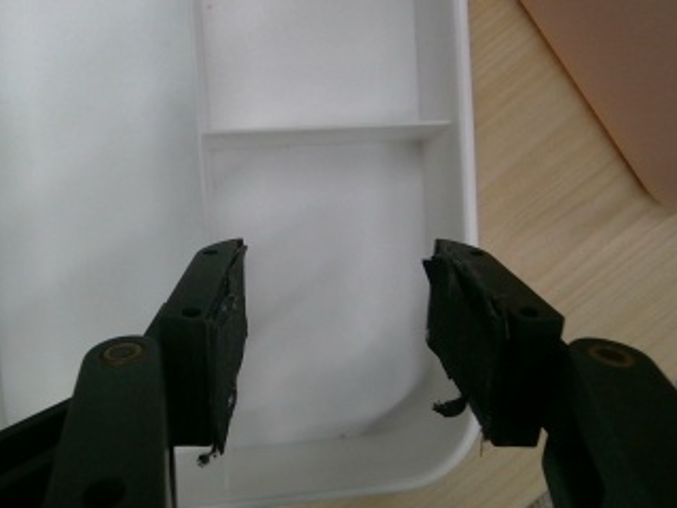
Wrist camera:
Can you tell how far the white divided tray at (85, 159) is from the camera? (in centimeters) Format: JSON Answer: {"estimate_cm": 14.4}
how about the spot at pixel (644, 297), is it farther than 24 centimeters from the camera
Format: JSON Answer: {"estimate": false}
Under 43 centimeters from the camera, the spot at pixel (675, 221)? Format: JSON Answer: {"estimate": true}
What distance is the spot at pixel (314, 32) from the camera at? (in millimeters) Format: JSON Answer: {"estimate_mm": 155}
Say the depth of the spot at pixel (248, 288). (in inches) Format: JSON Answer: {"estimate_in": 6.1}
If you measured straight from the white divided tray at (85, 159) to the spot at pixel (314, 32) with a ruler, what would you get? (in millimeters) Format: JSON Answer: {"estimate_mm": 87}
